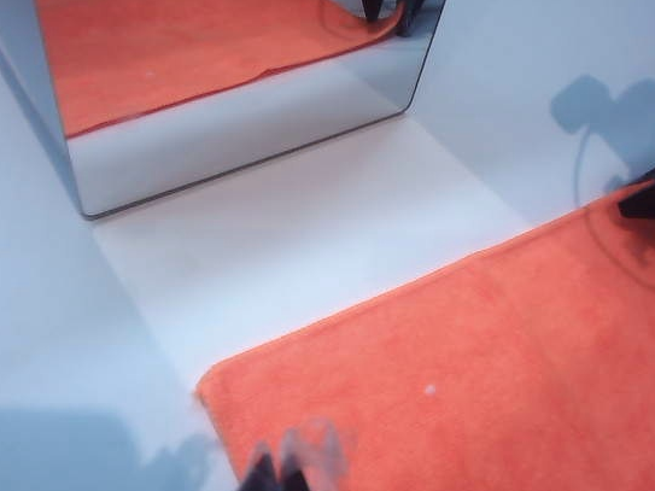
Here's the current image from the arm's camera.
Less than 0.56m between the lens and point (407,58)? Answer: Yep.
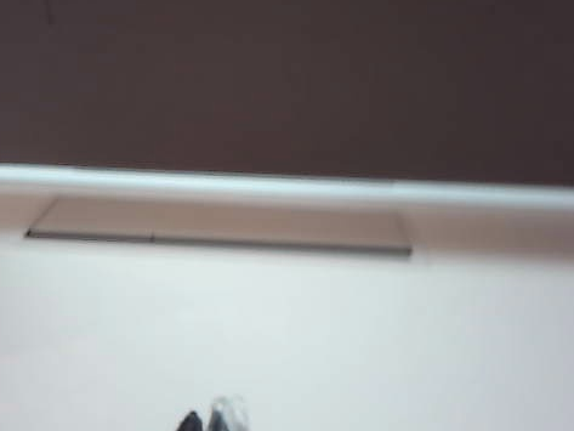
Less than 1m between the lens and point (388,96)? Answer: Yep.
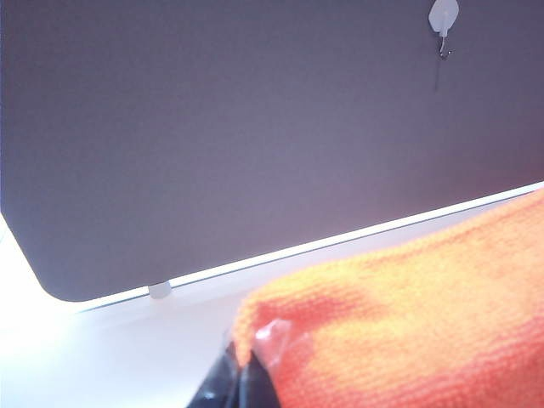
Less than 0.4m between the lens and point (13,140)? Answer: Yep.
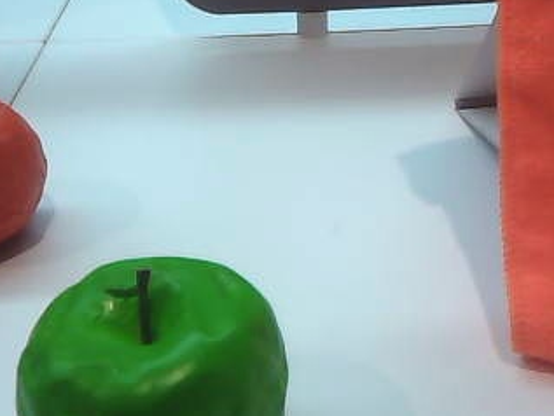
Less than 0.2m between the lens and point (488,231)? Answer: Nope.
